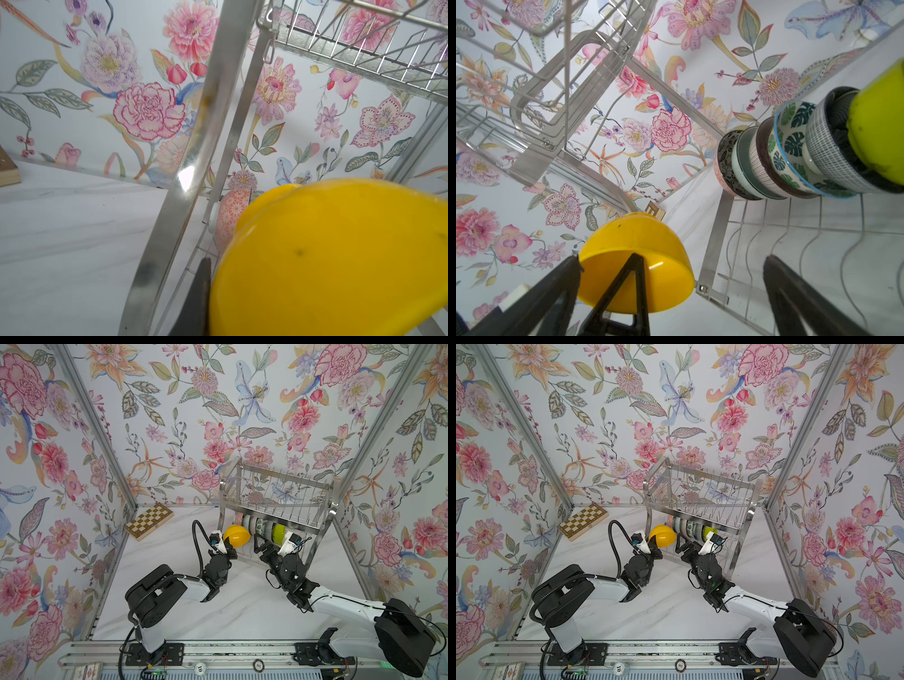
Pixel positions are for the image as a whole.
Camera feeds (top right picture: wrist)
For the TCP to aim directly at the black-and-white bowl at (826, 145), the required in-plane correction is 15.5 centimetres right and 1.6 centimetres up.
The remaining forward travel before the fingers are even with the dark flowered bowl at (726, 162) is 20.7 centimetres.
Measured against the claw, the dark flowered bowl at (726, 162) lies right.
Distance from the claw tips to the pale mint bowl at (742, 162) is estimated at 21.5 centimetres.
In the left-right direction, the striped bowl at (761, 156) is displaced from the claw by 12.2 centimetres right.
